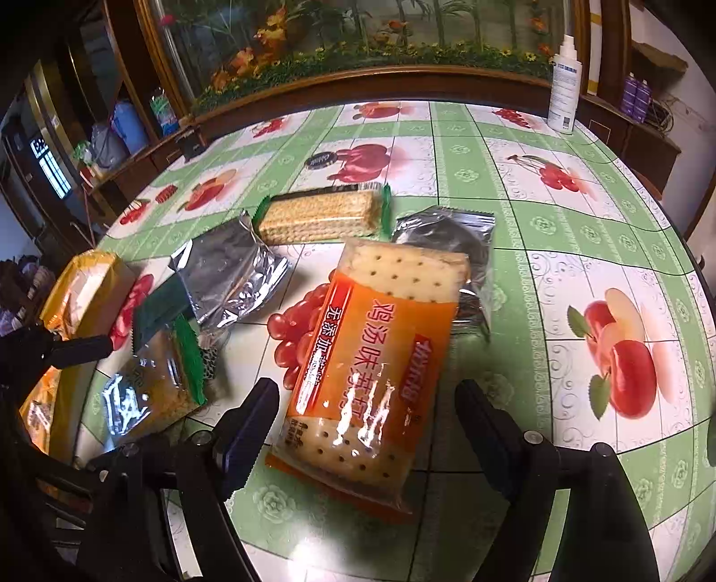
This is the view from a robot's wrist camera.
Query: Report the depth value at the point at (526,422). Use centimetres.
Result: 10.6
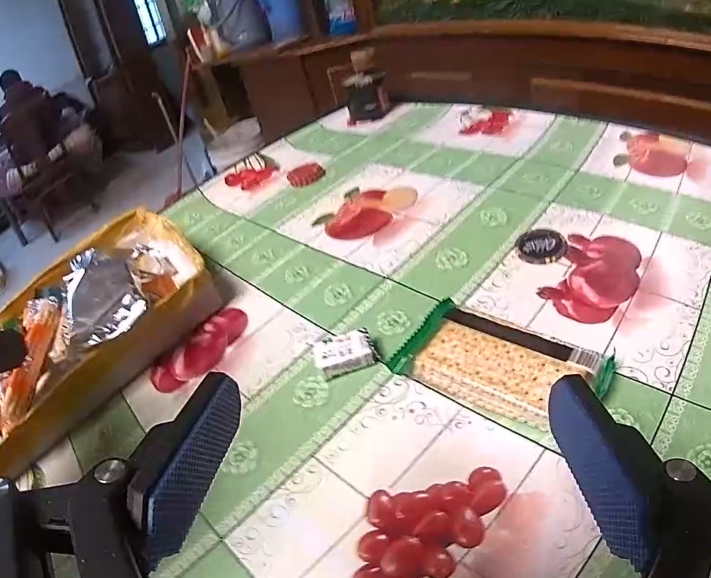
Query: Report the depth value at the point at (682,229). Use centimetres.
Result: 26.1
